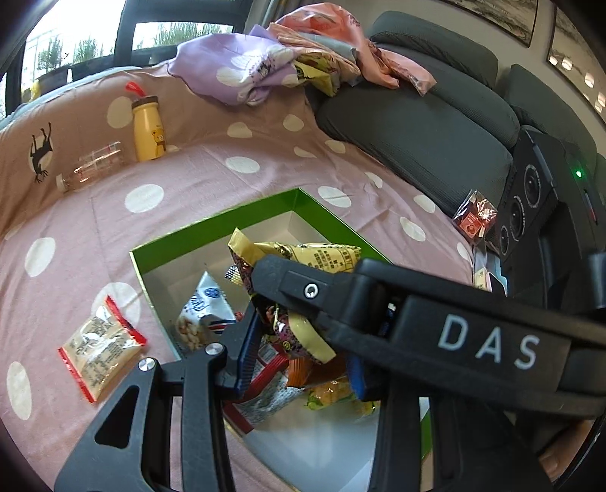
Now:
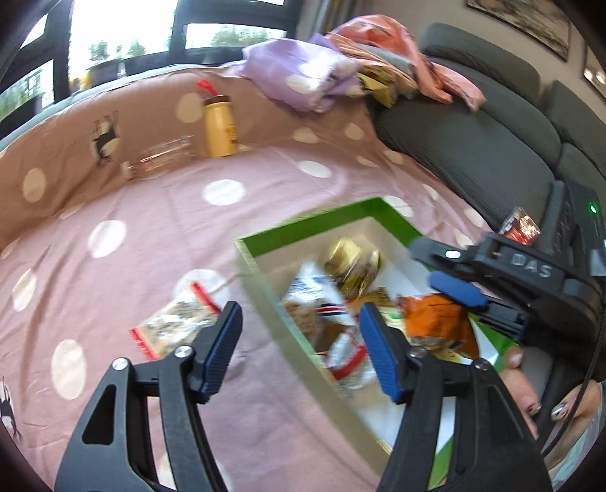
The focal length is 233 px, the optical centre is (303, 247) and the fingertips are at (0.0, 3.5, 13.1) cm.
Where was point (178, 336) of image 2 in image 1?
[94, 353]
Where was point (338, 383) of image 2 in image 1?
[246, 405]
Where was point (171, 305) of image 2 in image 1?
[87, 323]
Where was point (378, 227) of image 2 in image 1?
[301, 221]
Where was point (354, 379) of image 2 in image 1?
[263, 400]
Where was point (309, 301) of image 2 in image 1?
[199, 317]
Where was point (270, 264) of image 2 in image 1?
[176, 273]
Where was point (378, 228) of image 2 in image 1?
[302, 223]
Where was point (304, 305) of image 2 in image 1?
[194, 322]
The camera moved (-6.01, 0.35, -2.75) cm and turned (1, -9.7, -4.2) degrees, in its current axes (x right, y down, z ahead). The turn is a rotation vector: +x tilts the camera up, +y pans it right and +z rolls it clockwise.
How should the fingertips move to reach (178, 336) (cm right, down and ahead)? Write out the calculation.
In image 1: (94, 353)
Lens distortion: too large to triangulate
Depth by eye ≈ 19.6 cm
Right of the camera ≈ -12.5 cm
Down from the camera ≈ 8.9 cm
Offset = (right, down, depth) - fingertips = (-12.5, 8.9, 19.6) - (0.0, 3.5, 13.1) = (-12.5, 5.4, 6.5) cm
Between the fingers? no
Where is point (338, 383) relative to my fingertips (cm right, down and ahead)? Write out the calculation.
In image 1: (246, 405)
Lens distortion: too large to triangulate
Depth by eye ≈ 18.1 cm
Right of the camera ≈ 3.1 cm
Down from the camera ≈ 12.2 cm
Offset = (right, down, depth) - fingertips = (3.1, 12.2, 18.1) - (0.0, 3.5, 13.1) = (3.1, 8.7, 5.0) cm
Between the fingers? no
